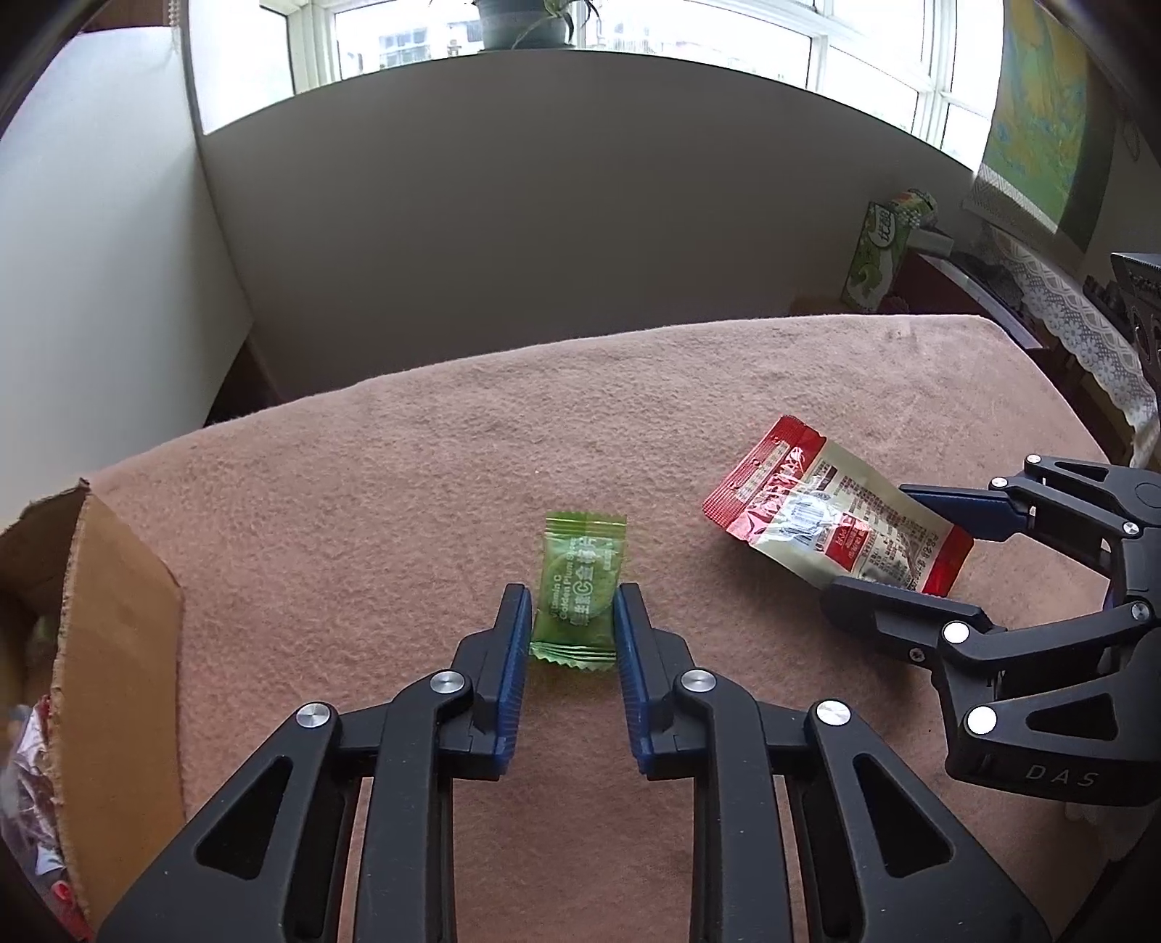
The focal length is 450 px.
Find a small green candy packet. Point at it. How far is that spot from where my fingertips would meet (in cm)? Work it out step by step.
Where the fingertips would meet: at (571, 598), depth ~ 13.1 cm
Small green candy packet: at (582, 545), depth ~ 13.2 cm
Ahead = object depth - fingertip depth = 13.2 - 13.1 = 0.1 cm
Right of the fingertips ~ 0.3 cm
Down from the fingertips ~ -1.6 cm
Straight-line distance = sqrt(ahead**2 + right**2 + down**2) = sqrt(0.1**2 + 0.3**2 + (-1.6)**2) = 1.6 cm
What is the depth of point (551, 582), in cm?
12.6
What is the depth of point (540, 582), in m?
0.140
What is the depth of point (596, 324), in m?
0.724
